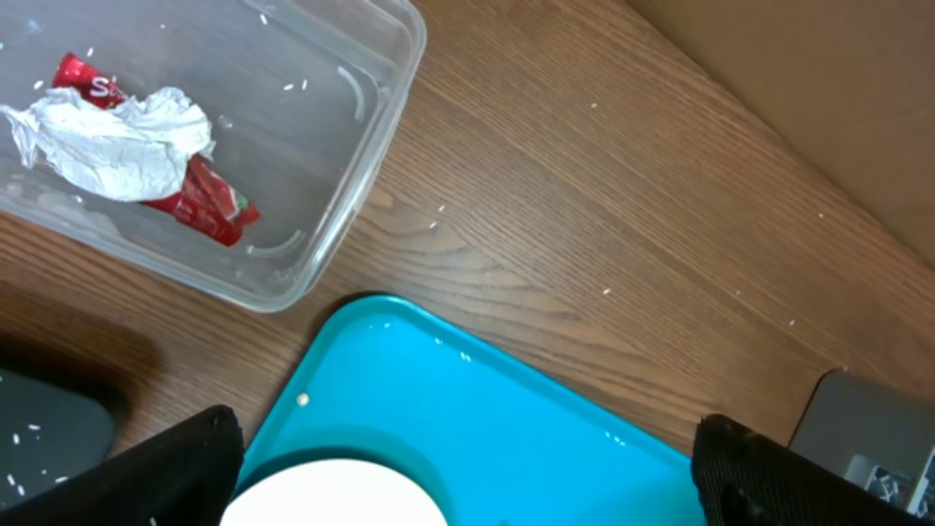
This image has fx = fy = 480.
Swinging the camera left or right would put the red wrapper at [212, 205] closer to the centre of view. Which is it? Return JSON.
Answer: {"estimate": "left"}
Measuring the gap starting at the red wrapper at [212, 205] and ending at the gripper, which direction would the ruler point, from the camera's view, right or left? Return JSON.
Answer: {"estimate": "right"}
